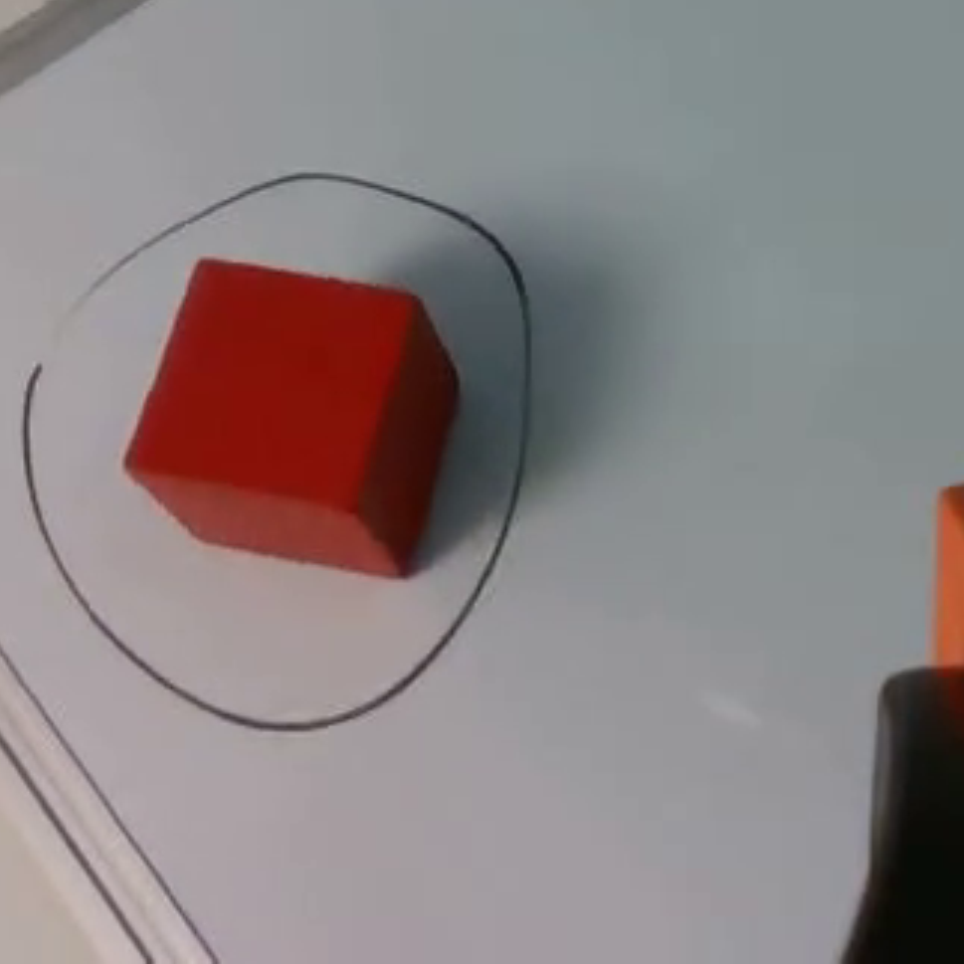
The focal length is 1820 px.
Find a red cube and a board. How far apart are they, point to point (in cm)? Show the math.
Red cube: at (296, 419), depth ≈ 37.0 cm
Board: at (920, 129), depth ≈ 45.8 cm
Offset in the image plane ≈ 15.1 cm
Depth offset = 45.8 − 37.0 = 8.8 cm
Distance = √(offset in the image plane² + depth offset²) = √(15.1² + 8.8²) = 17.5 cm
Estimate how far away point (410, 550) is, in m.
0.409
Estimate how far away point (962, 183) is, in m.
0.449
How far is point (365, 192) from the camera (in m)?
0.458
